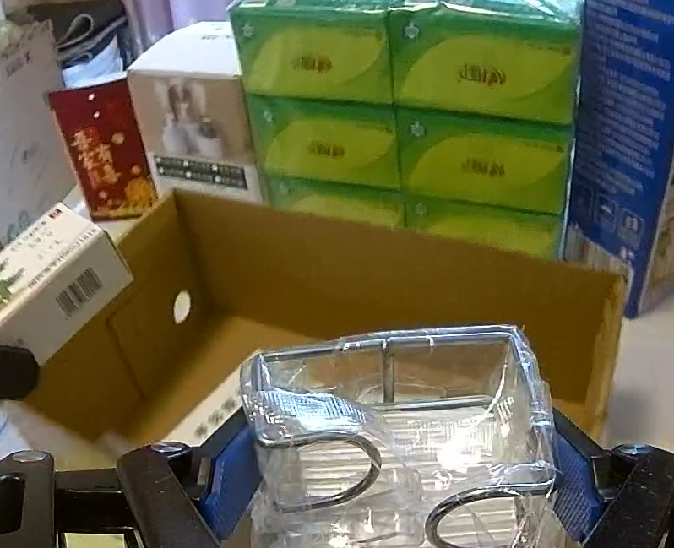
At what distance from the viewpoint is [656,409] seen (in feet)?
1.333

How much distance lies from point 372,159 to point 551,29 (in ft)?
0.588

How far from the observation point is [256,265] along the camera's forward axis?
0.471 m

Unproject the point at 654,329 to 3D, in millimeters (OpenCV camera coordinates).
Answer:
(253, 46, 462)

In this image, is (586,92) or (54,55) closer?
(586,92)

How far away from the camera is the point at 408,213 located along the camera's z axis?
20.34 inches

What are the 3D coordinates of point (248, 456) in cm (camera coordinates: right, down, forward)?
(-1.7, 3.4, 11.5)

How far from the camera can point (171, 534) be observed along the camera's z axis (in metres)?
0.072

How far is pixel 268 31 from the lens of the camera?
0.447 metres

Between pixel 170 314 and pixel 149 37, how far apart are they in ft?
3.842

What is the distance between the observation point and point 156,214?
1.468 feet

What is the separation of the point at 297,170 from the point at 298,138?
0.109 ft

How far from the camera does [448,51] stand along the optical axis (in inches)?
15.98

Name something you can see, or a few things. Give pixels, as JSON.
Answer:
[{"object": "clear plastic package", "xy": [401, 443]}]

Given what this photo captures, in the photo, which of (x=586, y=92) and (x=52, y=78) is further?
(x=52, y=78)

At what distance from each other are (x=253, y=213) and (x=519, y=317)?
191 millimetres

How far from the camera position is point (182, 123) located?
54.1cm

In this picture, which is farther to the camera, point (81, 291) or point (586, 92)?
point (586, 92)
